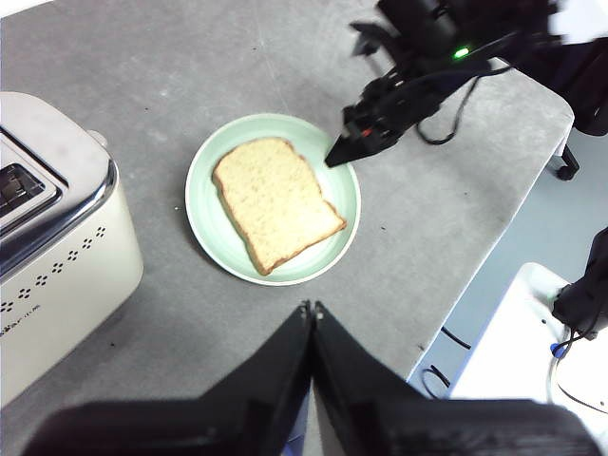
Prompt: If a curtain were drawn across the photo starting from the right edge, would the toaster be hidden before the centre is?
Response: no

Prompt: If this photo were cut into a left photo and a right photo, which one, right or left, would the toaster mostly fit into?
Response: left

